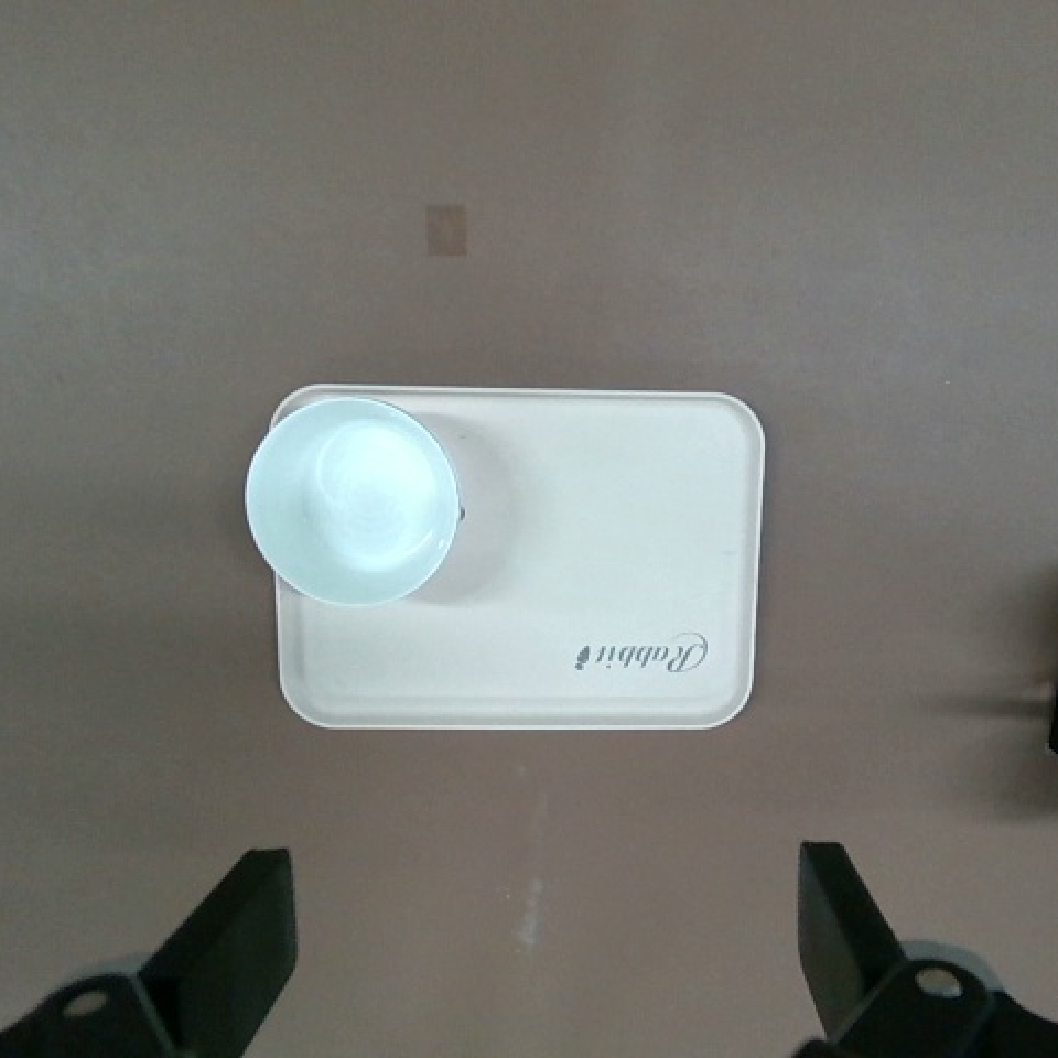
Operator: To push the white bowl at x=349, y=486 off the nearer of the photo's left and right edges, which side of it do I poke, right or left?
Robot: Right
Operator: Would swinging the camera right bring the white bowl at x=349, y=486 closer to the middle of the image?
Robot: No
